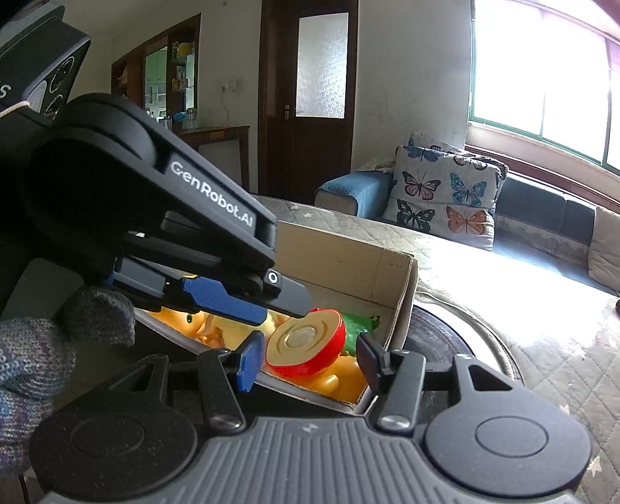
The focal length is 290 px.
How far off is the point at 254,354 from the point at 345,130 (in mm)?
2059

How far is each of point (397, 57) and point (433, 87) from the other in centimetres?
31.4

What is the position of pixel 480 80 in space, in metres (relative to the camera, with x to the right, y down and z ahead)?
(1.436, -1.589, 1.726)

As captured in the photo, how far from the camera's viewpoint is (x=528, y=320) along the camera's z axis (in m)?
0.287

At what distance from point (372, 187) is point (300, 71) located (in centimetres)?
156.0

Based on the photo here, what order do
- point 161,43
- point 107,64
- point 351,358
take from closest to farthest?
point 351,358, point 161,43, point 107,64

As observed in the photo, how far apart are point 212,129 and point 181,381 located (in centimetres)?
230.0

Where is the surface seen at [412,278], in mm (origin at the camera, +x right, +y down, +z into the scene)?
(89, 9, 243)

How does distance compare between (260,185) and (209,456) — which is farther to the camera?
(260,185)

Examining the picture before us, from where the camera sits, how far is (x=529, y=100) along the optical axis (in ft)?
5.165

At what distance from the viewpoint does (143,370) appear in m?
0.075

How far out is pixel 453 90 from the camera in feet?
4.612

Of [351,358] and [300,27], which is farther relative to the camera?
[300,27]

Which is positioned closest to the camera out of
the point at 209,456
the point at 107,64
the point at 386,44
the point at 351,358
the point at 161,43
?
the point at 209,456

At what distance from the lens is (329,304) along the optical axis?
0.305 meters

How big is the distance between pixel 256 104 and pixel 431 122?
4.645 ft

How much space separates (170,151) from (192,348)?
12.5 cm

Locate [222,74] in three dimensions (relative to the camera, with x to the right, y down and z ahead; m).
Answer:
(-0.808, -1.771, 2.106)

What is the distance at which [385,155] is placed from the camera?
5.927ft

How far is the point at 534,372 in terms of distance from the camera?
0.703 ft

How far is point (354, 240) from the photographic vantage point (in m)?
0.292

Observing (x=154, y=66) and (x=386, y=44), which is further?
(x=154, y=66)

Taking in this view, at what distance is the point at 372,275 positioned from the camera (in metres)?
0.296
